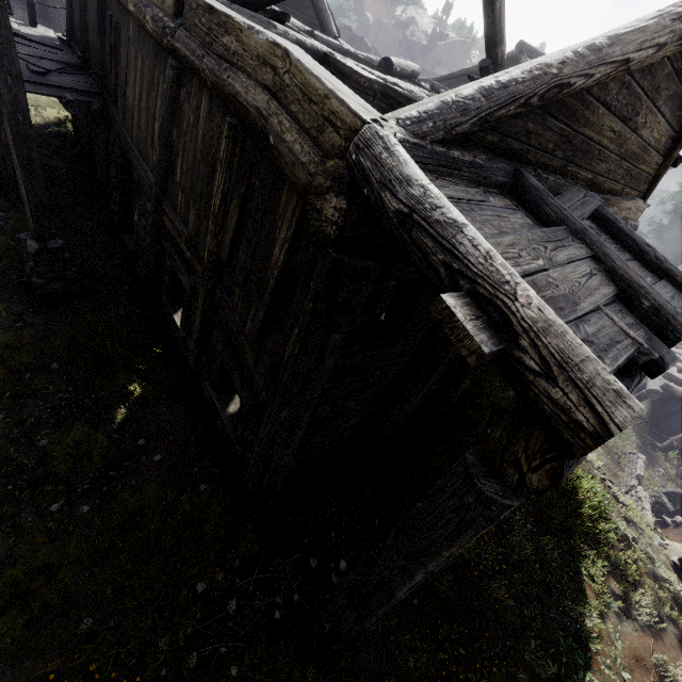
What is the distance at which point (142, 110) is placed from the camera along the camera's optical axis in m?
6.61

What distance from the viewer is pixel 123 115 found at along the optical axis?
7531 mm

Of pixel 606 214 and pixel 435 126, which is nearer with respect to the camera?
pixel 435 126

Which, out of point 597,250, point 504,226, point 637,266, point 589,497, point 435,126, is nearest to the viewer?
point 435,126

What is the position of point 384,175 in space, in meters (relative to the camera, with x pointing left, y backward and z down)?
(-0.30, -2.34, -1.14)

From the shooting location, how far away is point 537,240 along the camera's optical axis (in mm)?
2951

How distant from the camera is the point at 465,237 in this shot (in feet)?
6.82

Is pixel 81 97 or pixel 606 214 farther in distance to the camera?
pixel 81 97

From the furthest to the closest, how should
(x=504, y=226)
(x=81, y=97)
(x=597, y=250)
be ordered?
(x=81, y=97)
(x=597, y=250)
(x=504, y=226)

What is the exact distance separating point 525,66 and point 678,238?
4715 cm

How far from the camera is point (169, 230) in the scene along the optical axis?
6184 mm

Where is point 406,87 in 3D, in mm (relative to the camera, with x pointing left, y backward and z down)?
(-1394, -7254, -5384)

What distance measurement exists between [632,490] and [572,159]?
43.0 feet

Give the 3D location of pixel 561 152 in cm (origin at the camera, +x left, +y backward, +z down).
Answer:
(-268, -415, -229)

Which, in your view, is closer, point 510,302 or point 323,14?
point 510,302

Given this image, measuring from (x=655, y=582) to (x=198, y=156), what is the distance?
11.5 m

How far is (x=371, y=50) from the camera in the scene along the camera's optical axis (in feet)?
153

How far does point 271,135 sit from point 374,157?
1509mm

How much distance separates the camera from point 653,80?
3.97m

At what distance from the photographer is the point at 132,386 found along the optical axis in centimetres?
598

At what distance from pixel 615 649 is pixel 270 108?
9.43 meters

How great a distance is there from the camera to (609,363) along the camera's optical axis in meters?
2.26

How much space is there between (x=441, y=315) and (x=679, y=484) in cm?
2010
